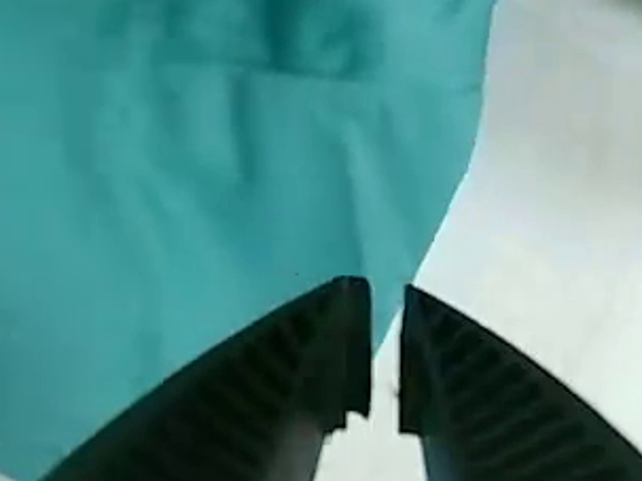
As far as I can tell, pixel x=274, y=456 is 0.101 meters from the camera.
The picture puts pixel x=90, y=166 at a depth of 0.220 meters.
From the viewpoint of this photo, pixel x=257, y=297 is 0.225 meters away.
